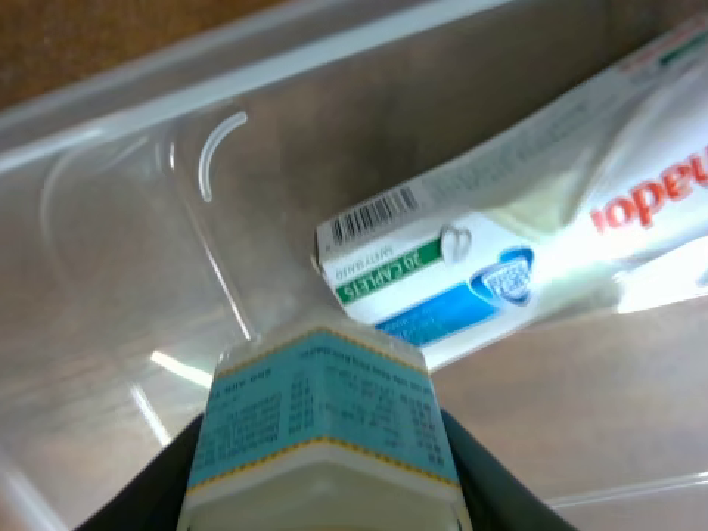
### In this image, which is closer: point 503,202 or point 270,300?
Point 503,202.

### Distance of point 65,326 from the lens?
18.3 cm.

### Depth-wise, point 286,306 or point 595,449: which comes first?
Point 286,306.

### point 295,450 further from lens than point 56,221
No.

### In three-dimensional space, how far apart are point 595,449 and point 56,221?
23.7 cm.

